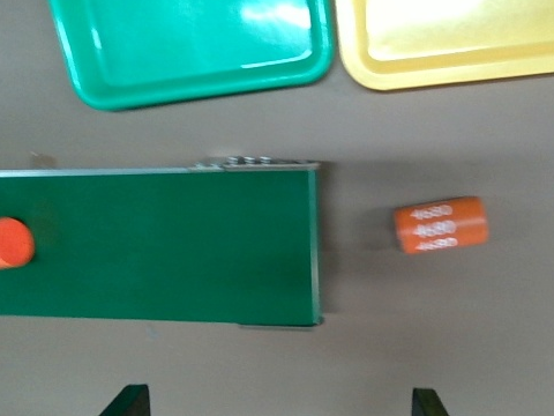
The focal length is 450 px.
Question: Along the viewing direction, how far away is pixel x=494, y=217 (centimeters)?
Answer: about 42.8 cm

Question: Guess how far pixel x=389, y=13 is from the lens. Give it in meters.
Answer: about 0.399 m

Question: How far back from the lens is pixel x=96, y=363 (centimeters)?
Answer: about 57.4 cm

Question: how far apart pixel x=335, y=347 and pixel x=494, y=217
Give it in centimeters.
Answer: about 22.5 cm

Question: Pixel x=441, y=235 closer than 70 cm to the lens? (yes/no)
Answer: yes

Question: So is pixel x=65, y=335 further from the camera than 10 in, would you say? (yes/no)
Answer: yes

